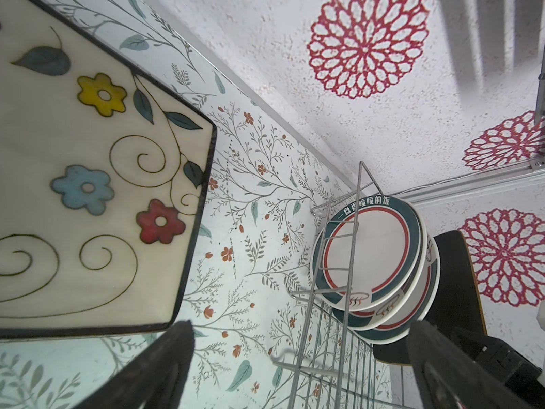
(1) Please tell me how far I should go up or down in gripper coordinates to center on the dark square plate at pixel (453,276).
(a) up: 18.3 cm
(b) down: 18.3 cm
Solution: (b)
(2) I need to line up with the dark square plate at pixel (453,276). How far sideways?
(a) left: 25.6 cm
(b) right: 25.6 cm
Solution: (b)
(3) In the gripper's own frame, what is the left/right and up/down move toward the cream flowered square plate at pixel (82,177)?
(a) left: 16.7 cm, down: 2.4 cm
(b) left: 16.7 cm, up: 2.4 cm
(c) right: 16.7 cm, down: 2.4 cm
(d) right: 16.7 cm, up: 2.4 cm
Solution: (b)
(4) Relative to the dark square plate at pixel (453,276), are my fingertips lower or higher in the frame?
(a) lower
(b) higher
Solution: (a)
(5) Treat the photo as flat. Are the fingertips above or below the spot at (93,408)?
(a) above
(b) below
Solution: (a)
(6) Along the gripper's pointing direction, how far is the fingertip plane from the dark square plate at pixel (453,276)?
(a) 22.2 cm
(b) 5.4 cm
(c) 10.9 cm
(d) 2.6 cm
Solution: (a)
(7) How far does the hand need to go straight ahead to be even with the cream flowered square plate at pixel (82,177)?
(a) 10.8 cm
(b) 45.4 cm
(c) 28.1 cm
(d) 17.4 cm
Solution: (a)
